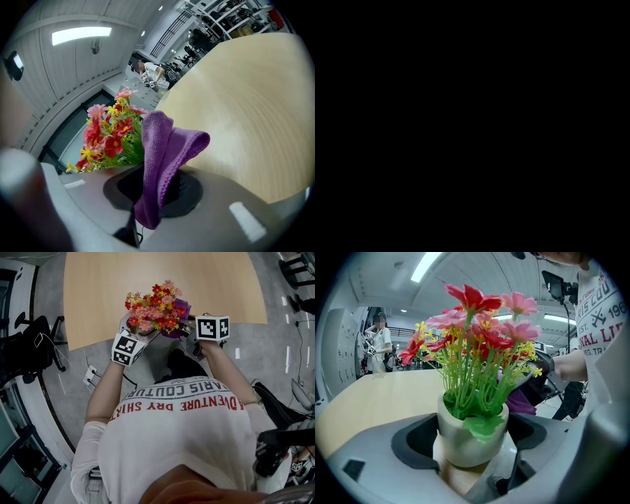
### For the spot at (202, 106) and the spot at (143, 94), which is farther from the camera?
The spot at (143, 94)

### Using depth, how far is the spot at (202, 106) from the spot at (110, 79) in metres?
3.38 metres

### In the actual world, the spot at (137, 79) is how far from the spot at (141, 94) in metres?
0.80 metres

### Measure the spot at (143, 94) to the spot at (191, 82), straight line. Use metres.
2.15 metres

